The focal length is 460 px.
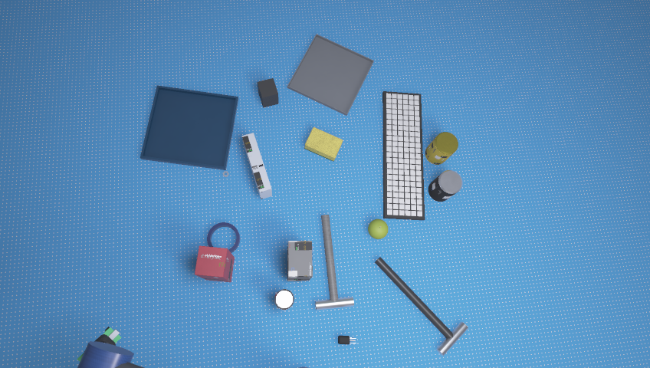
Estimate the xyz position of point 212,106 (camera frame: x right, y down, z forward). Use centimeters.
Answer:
(-36.2, -24.8, 147.5)

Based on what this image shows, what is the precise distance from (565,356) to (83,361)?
1294 mm

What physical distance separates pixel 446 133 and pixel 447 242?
34.0 cm

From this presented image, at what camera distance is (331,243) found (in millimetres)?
1371

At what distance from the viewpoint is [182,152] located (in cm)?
142.4

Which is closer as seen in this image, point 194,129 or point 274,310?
point 274,310

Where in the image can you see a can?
(283, 299)

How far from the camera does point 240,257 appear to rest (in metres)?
1.356

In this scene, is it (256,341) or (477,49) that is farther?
(477,49)

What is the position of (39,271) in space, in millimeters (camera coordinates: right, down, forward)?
(-808, 248, 1293)

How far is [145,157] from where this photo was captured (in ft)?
4.576

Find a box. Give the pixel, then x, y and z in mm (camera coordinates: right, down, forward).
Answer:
(300, 261), at (-65, 201, 1192)

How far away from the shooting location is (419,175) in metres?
1.461

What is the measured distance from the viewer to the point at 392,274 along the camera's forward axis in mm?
1357

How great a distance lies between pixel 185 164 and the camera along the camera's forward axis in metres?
1.410

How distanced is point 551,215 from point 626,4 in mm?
928

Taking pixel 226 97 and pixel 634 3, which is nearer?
pixel 226 97

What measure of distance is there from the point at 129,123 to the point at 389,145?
829mm

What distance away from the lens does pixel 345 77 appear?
5.081 ft

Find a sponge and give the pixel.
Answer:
[323, 144]
